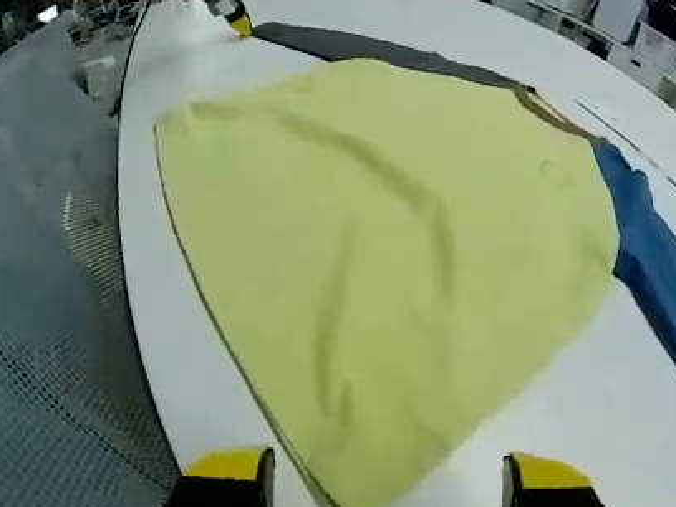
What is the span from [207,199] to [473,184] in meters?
0.179

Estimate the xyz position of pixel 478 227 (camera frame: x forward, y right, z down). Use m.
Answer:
(0.197, 0.083, -0.016)

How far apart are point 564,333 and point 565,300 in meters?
0.022

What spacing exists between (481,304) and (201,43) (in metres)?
0.594

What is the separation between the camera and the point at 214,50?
453 millimetres

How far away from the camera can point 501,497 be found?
0.109 meters

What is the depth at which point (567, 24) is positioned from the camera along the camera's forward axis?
2137 millimetres

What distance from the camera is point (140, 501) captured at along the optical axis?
0.112 metres

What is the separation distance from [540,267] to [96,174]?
354mm

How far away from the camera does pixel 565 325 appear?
16.3 cm

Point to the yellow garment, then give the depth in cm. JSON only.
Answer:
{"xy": [381, 255], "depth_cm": 18.9}

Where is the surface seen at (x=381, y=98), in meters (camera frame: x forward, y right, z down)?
(0.287, 0.035, -0.138)

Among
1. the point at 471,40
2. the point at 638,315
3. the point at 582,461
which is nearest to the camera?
the point at 582,461

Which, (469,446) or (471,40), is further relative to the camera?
(471,40)

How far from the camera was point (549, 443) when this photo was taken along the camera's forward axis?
0.124 m

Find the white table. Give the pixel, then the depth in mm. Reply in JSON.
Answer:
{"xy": [531, 413], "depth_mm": 134}

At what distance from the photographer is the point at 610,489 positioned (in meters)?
0.103

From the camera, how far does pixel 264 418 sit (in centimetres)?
13.9

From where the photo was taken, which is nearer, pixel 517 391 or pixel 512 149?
pixel 517 391
